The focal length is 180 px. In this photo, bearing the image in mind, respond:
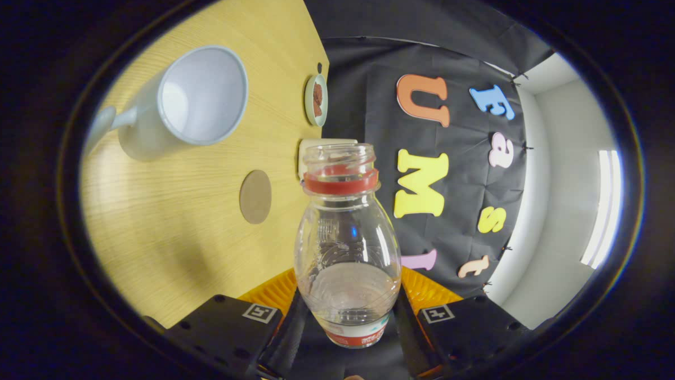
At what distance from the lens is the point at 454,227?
85.4cm

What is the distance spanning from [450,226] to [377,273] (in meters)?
0.985

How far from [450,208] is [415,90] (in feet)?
2.396

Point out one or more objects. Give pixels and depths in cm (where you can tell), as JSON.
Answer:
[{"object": "coaster", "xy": [255, 197], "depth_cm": 29.7}, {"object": "desk", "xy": [170, 232]}, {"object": "cup", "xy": [190, 100]}, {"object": "open bottle", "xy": [347, 249], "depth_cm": 8.4}]

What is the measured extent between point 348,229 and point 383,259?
0.085 ft

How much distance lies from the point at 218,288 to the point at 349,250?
22.7 centimetres

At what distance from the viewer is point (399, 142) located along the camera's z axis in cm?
79.0

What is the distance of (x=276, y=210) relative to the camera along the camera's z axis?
0.370 meters

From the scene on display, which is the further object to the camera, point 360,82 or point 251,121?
point 360,82

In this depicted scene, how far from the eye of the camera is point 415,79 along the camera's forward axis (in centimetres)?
73.6

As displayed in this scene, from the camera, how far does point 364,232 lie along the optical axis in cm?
8.6

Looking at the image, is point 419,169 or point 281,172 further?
point 419,169

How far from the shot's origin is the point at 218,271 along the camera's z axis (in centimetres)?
18.7

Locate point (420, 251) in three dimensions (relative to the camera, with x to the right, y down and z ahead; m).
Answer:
(0.443, 0.378, 0.867)

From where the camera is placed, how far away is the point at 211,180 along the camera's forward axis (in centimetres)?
19.4

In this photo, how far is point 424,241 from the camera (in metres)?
0.863

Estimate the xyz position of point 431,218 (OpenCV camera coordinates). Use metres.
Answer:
(0.476, 0.163, 0.844)

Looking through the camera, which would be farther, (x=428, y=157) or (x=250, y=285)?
(x=428, y=157)
